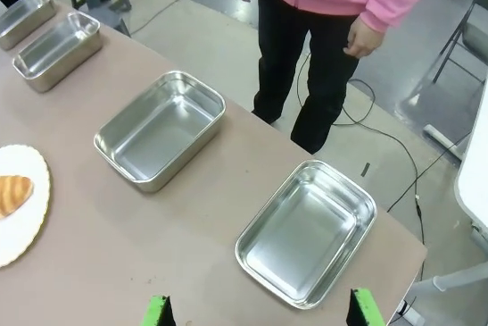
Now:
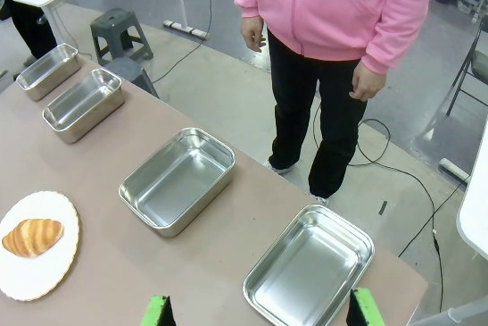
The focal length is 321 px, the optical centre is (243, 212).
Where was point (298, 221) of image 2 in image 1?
[294, 178]
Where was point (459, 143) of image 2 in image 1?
[445, 111]
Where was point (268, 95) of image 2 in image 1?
[252, 48]
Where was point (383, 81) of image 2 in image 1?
[380, 40]
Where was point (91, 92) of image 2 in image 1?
[66, 38]
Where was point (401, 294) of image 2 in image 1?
[400, 260]
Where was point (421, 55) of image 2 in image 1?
[410, 21]
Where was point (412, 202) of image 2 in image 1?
[395, 165]
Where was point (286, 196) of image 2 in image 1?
[280, 149]
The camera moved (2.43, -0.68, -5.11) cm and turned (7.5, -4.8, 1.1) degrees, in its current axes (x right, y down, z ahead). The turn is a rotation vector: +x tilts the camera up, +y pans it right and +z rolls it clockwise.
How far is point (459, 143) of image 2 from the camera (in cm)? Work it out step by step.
In image 1: (445, 111)
Lens distortion: too large to triangulate
Depth by eye ≈ 172.2 cm
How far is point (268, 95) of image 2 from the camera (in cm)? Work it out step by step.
In image 1: (252, 48)
Lens distortion: too large to triangulate
Depth by eye ≈ 194.1 cm
